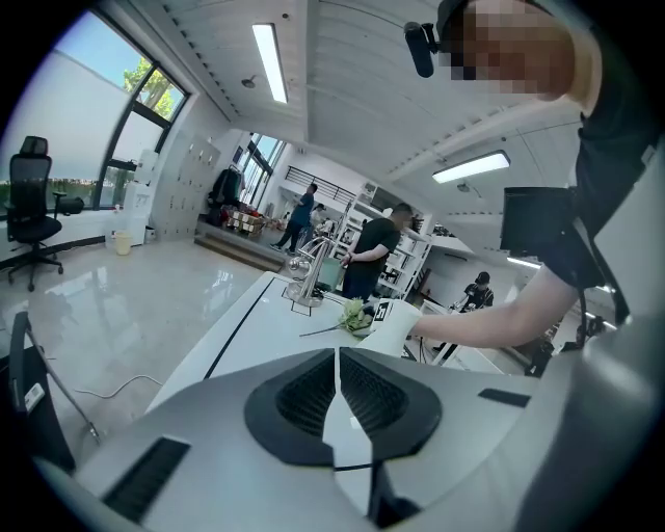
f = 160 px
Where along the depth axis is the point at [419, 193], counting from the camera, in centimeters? 308.9 centimeters
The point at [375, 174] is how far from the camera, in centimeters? 302.0 centimeters
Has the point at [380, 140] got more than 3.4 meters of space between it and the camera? no
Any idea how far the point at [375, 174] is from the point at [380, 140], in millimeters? 943 millimeters
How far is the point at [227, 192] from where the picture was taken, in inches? 121.6 inches
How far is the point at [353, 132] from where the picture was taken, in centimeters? 213.1 centimeters
